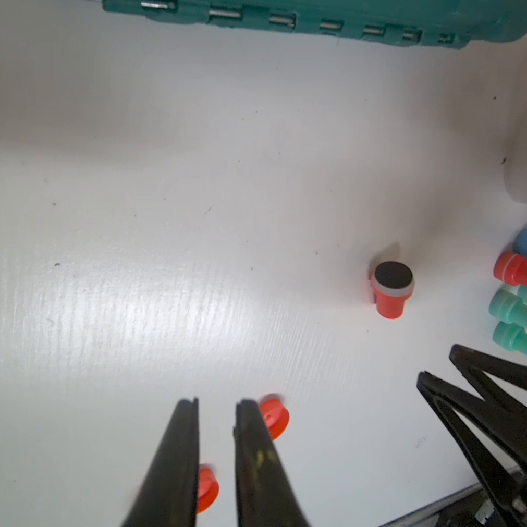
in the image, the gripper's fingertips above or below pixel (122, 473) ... above
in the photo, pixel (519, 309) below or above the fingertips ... above
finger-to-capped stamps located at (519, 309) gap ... 353 millimetres
